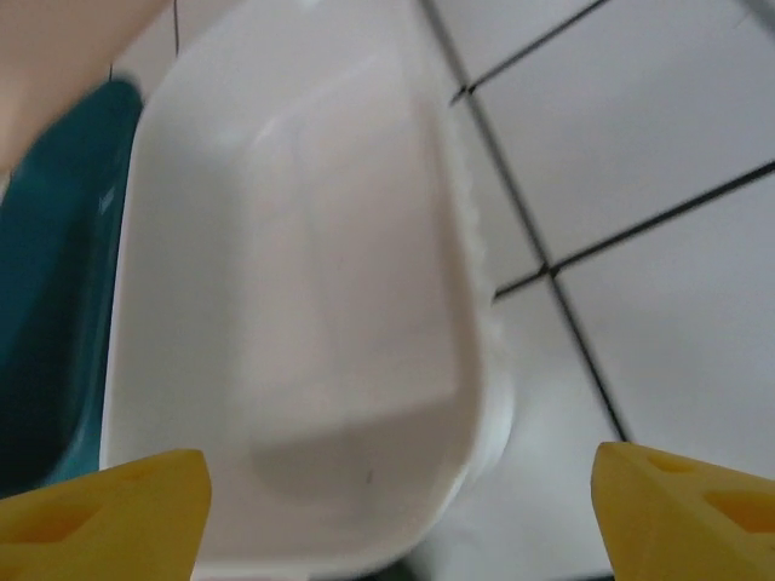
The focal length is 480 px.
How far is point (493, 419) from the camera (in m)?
0.171
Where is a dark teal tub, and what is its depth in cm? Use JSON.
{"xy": [63, 205], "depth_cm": 36.0}
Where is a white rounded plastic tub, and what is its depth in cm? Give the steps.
Position in the image: (303, 338)
Edges: (116, 288), (491, 288)
Apparent span = 491 - 116 = 375 px
True span: about 16.5 cm
Distance from the camera = focal length * true span / apparent span = 480 * 16.5 / 375 = 21.1 cm
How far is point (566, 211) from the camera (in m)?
0.182
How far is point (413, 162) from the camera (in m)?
0.225
